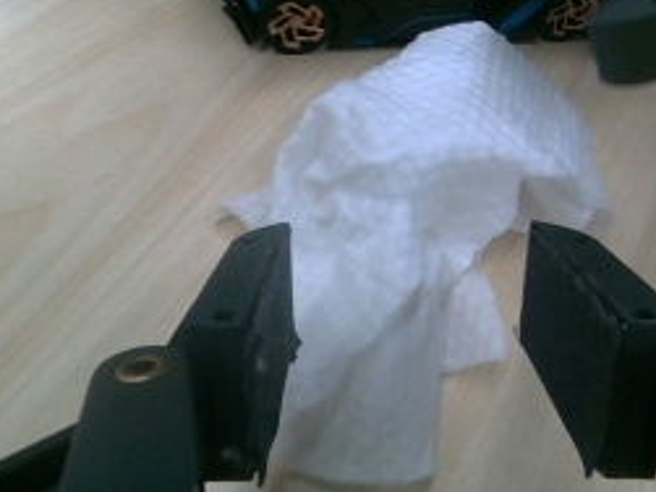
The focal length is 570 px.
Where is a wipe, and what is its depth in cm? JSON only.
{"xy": [429, 205], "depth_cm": 11.5}
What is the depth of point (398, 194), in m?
0.108
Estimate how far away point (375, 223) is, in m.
0.107
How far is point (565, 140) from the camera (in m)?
0.132
